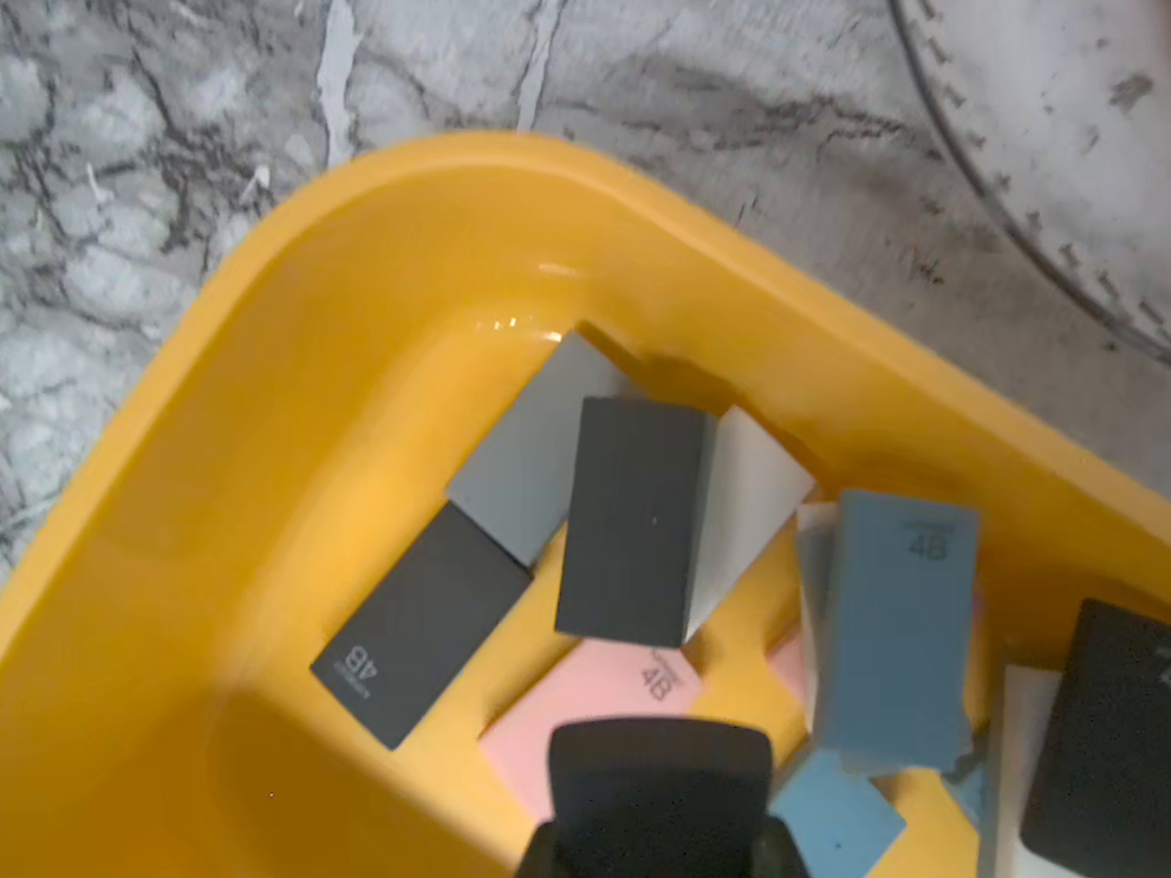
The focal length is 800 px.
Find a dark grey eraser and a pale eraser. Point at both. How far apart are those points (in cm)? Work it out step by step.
Dark grey eraser: at (513, 486), depth: about 17.7 cm
Pale eraser: at (615, 678), depth: about 17.2 cm
Difference in the image plane: about 4.5 cm
Depth difference = 17.7 - 17.2 = 0.5 cm
Straight-line distance = sqrt(difference in the image plane^2 + depth difference^2) = sqrt(4.5^2 + 0.5^2) = 4.5 cm
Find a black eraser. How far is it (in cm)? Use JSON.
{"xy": [1127, 761], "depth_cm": 14.3}
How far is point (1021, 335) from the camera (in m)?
0.201
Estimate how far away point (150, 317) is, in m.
0.192
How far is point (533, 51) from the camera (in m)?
0.206
